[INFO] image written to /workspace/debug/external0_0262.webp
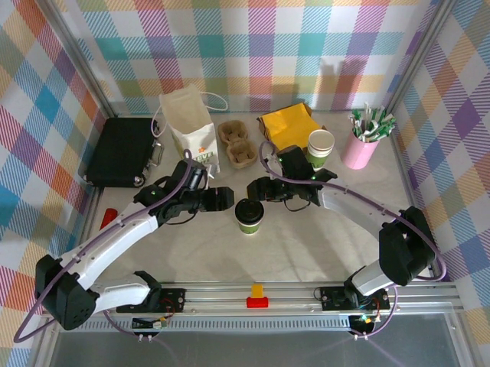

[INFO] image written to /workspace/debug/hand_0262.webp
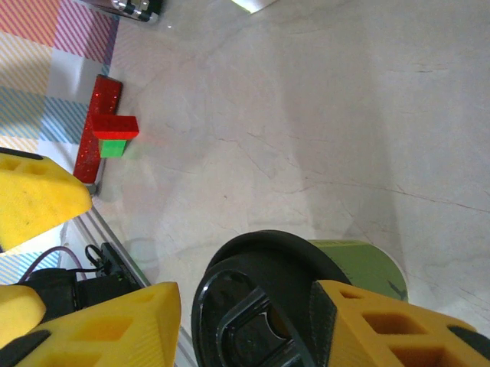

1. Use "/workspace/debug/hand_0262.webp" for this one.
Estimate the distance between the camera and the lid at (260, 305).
11.7 cm.
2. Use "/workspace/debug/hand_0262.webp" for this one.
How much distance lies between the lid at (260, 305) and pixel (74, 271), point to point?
38.9 cm.
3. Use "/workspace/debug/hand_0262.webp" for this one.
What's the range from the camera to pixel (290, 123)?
26.6 cm.
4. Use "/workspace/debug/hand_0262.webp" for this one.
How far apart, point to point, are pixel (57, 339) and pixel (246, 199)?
24.3 cm.
